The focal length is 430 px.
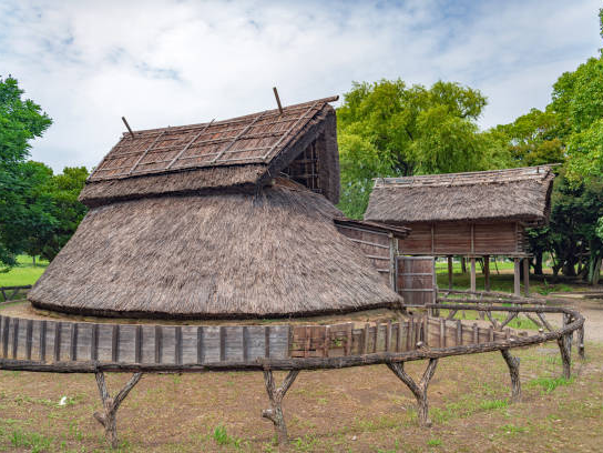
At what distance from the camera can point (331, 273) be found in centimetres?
1189

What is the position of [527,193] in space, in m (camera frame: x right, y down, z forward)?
(12.53, -1.82, 24.23)

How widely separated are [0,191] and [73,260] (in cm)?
563

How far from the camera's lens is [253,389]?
857 centimetres

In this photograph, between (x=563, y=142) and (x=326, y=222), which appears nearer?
(x=326, y=222)

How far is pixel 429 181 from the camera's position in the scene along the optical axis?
28.0 m

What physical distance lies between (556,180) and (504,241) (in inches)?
473

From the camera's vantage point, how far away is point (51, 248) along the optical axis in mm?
24740

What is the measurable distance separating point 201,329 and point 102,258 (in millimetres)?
4906

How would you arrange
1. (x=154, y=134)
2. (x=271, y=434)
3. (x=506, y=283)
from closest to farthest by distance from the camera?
1. (x=271, y=434)
2. (x=154, y=134)
3. (x=506, y=283)

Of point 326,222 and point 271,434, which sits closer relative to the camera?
point 271,434

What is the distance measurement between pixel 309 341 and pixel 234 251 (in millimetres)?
3328

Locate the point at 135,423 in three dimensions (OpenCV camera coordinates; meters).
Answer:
(-2.56, 3.04, 6.59)

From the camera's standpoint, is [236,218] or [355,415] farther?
[236,218]

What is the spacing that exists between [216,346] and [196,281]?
201 centimetres

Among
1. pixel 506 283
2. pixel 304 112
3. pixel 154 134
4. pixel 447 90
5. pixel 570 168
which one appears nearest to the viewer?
pixel 304 112

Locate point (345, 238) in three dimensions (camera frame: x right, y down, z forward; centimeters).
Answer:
(147, 39, 1452)

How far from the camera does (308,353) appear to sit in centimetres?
984

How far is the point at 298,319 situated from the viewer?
10572 millimetres

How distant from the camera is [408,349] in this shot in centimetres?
1142

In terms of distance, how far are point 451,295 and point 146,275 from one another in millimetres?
18636

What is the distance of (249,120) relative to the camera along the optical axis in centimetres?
1632

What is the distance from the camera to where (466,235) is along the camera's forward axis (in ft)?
84.2
